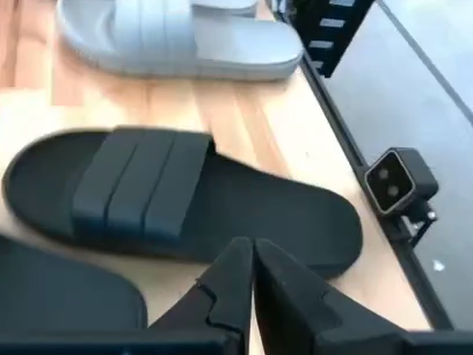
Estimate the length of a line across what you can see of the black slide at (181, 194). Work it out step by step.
Actual span: about 27.2 cm
Edge pixels: (6, 174), (357, 216)
Span in pixels = sqrt((357 - 6)^2 + (216 - 174)^2) = 354 px
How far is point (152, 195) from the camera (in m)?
0.250
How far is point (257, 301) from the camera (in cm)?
9.0
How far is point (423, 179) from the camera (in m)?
0.318
